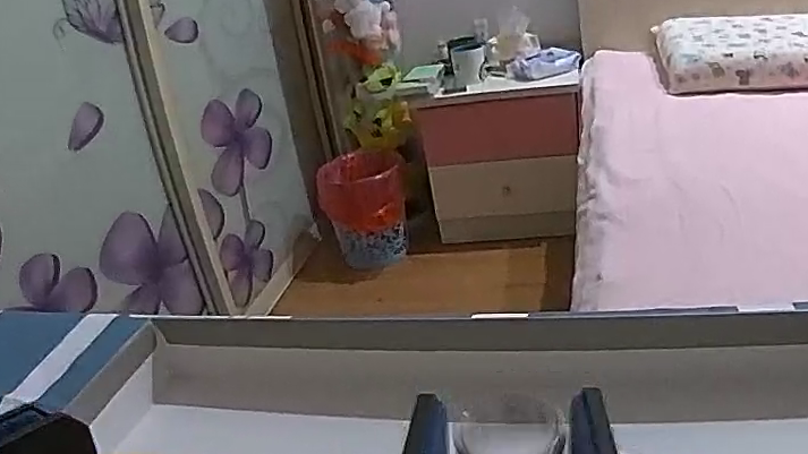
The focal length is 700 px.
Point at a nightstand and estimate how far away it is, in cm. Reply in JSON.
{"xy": [500, 144], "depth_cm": 190.2}
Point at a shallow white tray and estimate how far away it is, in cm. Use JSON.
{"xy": [802, 404], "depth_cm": 24.8}
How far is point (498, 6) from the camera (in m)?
2.072
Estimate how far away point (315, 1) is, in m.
1.963
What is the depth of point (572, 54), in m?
1.924
